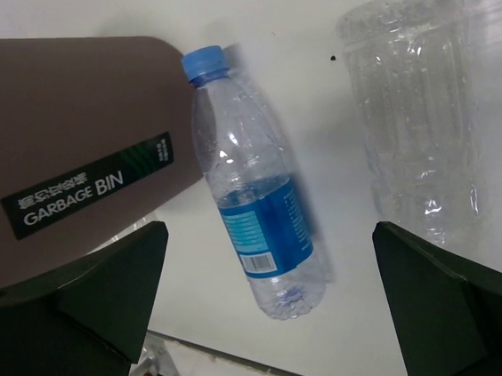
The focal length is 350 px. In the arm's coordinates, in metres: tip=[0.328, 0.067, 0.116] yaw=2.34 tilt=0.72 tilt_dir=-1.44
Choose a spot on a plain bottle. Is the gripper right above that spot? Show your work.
Plain bottle: at (421, 111)
Where the gripper would land: (376, 143)
Gap right in the image ≈ 0.026 m
Gap up in the image ≈ 0.027 m
Image right, in the arm's axes = (cos(yaw), sin(yaw)) = (cos(2.34), sin(2.34)) = (-0.696, 0.718)
Image up, in the arm's axes = (-sin(yaw), cos(yaw)) = (-0.718, -0.696)
Move = gap right * image right + gap up * image up = 0.026 * (-0.696, 0.718) + 0.027 * (-0.718, -0.696) = (-0.037, 0.000) m
Target = tip + move = (0.328, 0.067) + (-0.037, 0.000) = (0.291, 0.067) m
Distance to move = sqrt((-0.037)^2 + 0.000^2) = 0.037 m
Lined up (within 0.02 m)? 0.037 >= 0.02, so no
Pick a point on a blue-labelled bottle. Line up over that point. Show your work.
Blue-labelled bottle: at (252, 210)
Where the gripper would land: (376, 143)
Gap right in the image ≈ -0.069 m
Gap up in the image ≈ -0.051 m
Image right, in the arm's axes = (cos(yaw), sin(yaw)) = (cos(2.34), sin(2.34)) = (-0.696, 0.718)
Image up, in the arm's axes = (-sin(yaw), cos(yaw)) = (-0.718, -0.696)
Move = gap right * image right + gap up * image up = -0.069 * (-0.696, 0.718) + (-0.051) * (-0.718, -0.696) = (0.085, -0.014) m
Target = tip + move = (0.328, 0.067) + (0.085, -0.014) = (0.413, 0.053) m
Distance to move = sqrt(0.085^2 + (-0.014)^2) = 0.086 m
Lined up to begin with (within 0.02 m)? 0.086 >= 0.02, so no
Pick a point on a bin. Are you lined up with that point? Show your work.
Bin: at (74, 129)
Where the gripper would land: (376, 143)
Gap right in the image ≈ -0.152 m
Gap up in the image ≈ 0.016 m
Image right, in the arm's axes = (cos(yaw), sin(yaw)) = (cos(2.34), sin(2.34)) = (-0.696, 0.718)
Image up, in the arm's axes = (-sin(yaw), cos(yaw)) = (-0.718, -0.696)
Move = gap right * image right + gap up * image up = -0.152 * (-0.696, 0.718) + 0.016 * (-0.718, -0.696) = (0.094, -0.120) m
Target = tip + move = (0.328, 0.067) + (0.094, -0.120) = (0.422, -0.053) m
Distance to move = sqrt(0.094^2 + (-0.120)^2) = 0.152 m
Lined up (within 0.02 m)? 0.152 >= 0.02, so no
